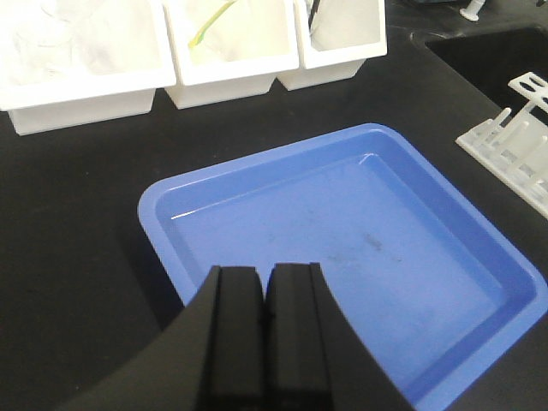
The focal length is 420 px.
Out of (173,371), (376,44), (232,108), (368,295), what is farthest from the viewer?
(376,44)

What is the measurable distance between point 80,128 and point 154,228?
0.520 feet

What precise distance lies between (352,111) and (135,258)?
357mm

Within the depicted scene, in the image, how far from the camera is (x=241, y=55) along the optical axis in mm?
537

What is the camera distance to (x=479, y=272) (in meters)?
0.436

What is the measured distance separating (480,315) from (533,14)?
1.007 metres

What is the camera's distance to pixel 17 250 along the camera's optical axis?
32.9cm

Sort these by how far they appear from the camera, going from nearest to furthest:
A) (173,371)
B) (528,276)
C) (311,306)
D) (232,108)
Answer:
1. (173,371)
2. (311,306)
3. (528,276)
4. (232,108)

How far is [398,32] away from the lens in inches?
30.89

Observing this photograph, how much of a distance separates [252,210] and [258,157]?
0.052 m

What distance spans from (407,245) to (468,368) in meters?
0.136

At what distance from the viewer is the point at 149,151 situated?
429 millimetres

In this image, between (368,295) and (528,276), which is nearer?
(368,295)

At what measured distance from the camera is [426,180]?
0.481 meters

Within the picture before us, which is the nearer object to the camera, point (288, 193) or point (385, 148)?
point (288, 193)

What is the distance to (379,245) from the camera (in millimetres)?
426

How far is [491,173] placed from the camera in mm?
569

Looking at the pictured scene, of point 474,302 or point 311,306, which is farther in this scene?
point 474,302

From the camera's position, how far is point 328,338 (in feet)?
0.261

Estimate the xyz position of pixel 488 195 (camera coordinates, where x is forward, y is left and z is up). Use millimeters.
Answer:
(535, -284, -7)

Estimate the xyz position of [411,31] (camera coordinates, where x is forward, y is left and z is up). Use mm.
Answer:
(800, -280, 298)

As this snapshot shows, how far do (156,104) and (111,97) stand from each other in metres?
0.071

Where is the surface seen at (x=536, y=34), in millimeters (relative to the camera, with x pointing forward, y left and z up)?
(1027, -663, 376)
